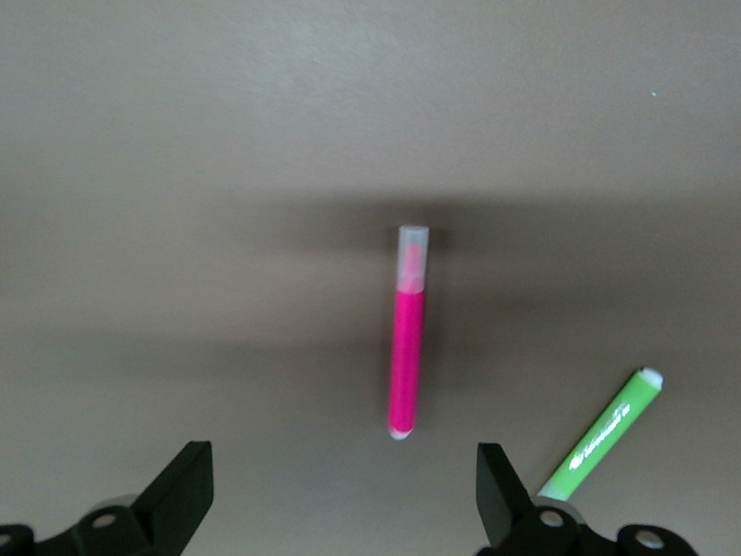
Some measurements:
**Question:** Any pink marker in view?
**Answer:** Yes.

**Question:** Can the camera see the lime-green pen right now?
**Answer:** Yes.

